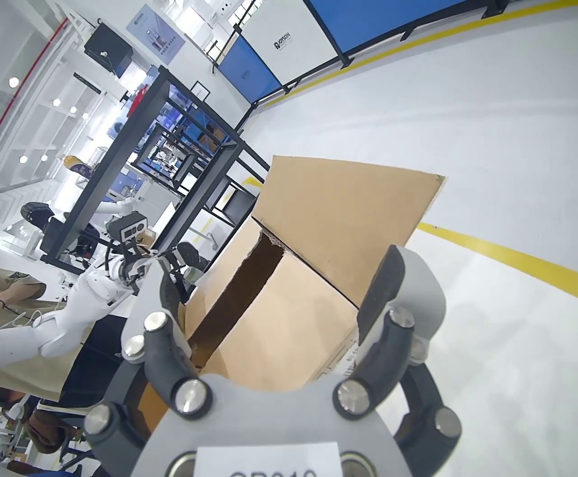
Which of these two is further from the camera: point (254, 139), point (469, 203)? point (254, 139)
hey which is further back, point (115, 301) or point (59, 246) point (59, 246)
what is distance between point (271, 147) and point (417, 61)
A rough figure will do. 1.5 m
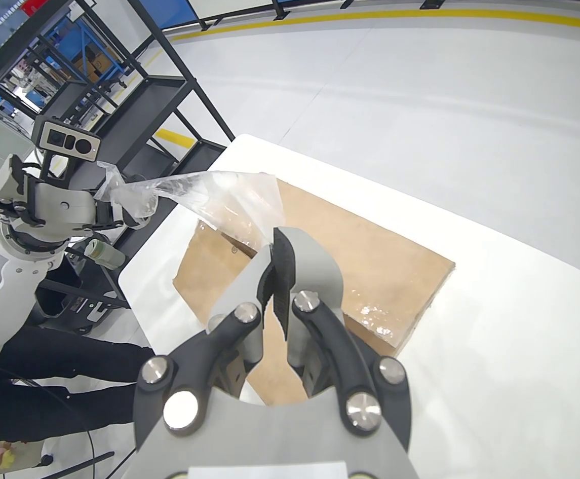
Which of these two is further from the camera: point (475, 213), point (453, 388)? point (475, 213)
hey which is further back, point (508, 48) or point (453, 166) point (508, 48)
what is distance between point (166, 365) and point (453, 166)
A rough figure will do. 1.3 m
